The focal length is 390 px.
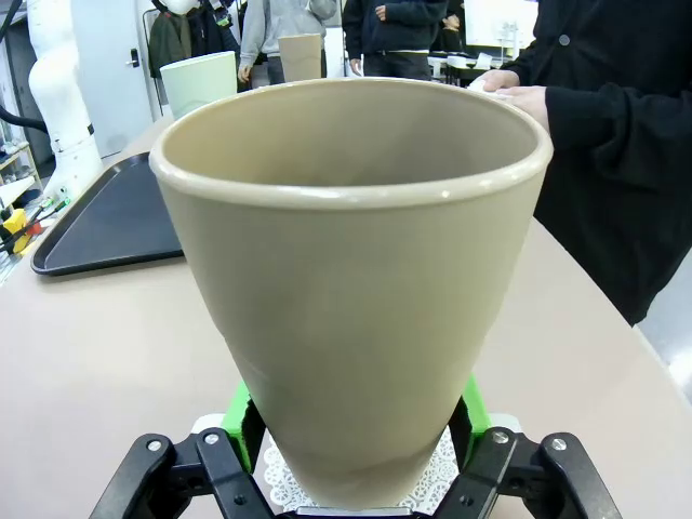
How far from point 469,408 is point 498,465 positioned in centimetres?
2.8

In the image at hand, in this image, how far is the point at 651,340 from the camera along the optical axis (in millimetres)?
1297

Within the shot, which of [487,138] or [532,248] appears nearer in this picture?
[487,138]

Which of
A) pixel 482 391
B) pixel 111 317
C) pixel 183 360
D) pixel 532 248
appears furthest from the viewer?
pixel 532 248

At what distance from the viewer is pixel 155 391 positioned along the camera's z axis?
220 mm

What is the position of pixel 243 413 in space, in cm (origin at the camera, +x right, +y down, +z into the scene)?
(-3.1, 4.1, 10.8)

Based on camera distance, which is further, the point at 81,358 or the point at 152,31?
the point at 152,31

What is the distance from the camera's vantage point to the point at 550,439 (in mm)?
88

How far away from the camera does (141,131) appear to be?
147.81 inches

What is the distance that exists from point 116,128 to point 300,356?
4672 millimetres

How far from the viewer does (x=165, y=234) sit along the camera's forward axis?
37.3 cm

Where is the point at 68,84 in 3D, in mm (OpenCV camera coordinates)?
(-601, -406, 622)

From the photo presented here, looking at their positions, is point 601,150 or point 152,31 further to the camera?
point 152,31

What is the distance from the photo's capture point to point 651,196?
377 millimetres

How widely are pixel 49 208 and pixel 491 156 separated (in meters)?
0.980

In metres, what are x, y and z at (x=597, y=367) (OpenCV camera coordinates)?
(0.161, 0.060, 0.213)

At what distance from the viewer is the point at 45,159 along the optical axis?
391.6 centimetres

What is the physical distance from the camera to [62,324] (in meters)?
0.273

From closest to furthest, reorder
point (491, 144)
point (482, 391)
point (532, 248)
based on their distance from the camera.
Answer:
point (491, 144)
point (482, 391)
point (532, 248)

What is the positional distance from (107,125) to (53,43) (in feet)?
12.397

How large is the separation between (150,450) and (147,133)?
86.4 centimetres

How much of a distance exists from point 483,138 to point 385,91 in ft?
0.105

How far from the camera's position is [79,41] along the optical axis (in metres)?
2.899
